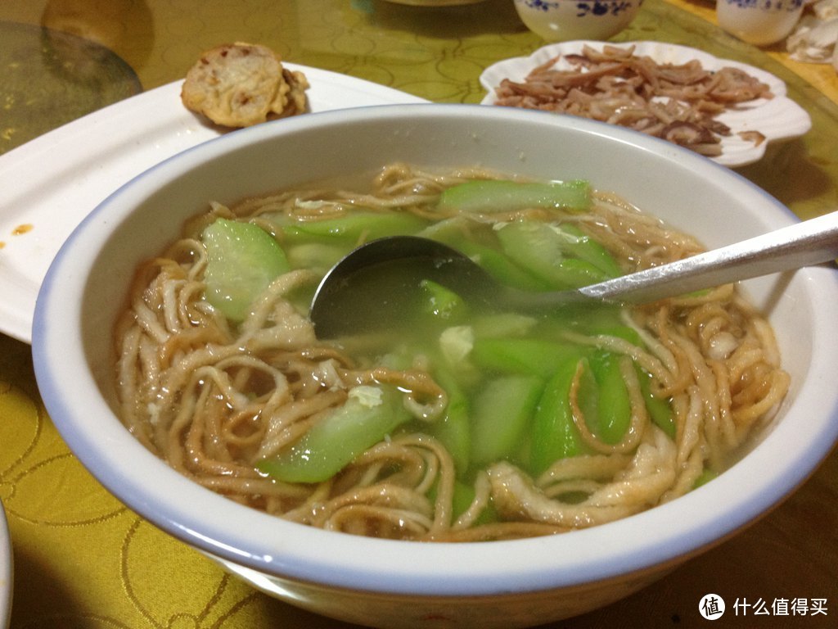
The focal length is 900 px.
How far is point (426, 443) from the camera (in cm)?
28.6
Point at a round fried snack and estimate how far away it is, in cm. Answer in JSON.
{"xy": [242, 86], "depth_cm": 48.3}
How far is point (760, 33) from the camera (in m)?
0.59
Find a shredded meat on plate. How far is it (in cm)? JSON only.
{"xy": [638, 96], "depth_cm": 51.3}
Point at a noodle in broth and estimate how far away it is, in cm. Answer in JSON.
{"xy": [412, 466], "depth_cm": 28.2}
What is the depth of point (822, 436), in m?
0.24
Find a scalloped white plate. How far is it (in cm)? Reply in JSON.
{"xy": [739, 120], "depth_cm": 48.8}
